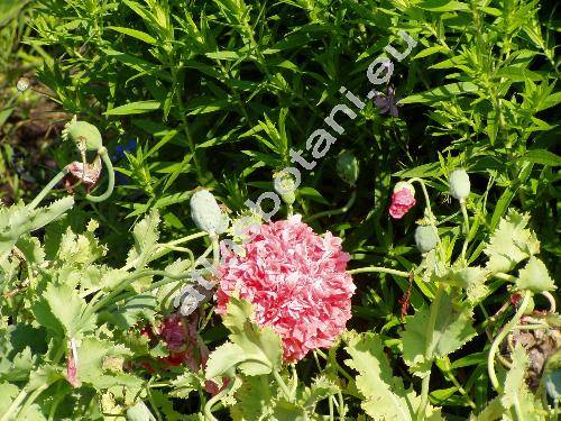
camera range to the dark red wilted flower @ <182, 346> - 1.039 m
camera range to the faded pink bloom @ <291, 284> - 0.976 m
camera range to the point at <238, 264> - 0.991 m
